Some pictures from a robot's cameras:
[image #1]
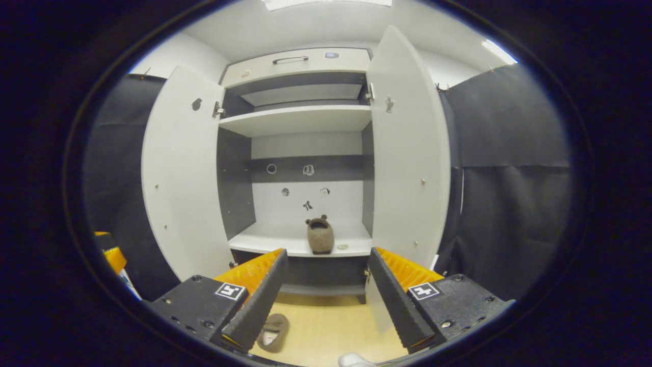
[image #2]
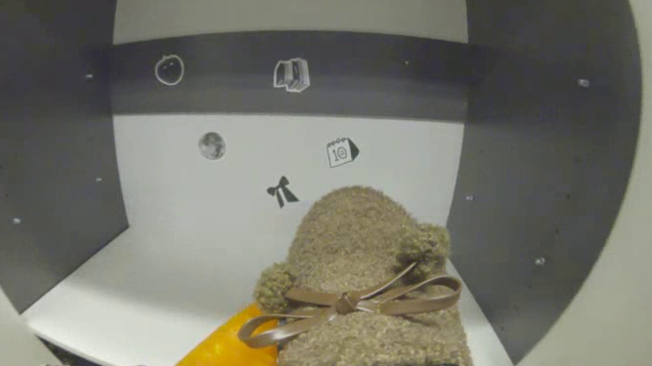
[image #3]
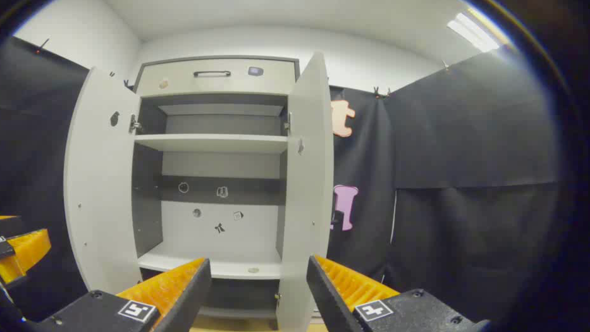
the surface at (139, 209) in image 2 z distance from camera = 16in
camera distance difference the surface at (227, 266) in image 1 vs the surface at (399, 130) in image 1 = 6in
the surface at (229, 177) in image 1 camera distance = 19in
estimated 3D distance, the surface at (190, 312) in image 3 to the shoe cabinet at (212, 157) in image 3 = 30in
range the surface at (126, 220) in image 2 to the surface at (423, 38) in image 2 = 21in
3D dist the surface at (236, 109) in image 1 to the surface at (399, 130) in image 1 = 23in
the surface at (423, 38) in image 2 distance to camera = 14in
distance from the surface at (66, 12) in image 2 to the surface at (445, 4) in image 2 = 19in
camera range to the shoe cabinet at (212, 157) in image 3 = 31in
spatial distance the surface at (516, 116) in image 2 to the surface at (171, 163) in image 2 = 17in
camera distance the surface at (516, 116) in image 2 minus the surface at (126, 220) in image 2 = -6in
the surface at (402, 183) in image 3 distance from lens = 45in
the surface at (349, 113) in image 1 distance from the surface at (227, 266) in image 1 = 26in
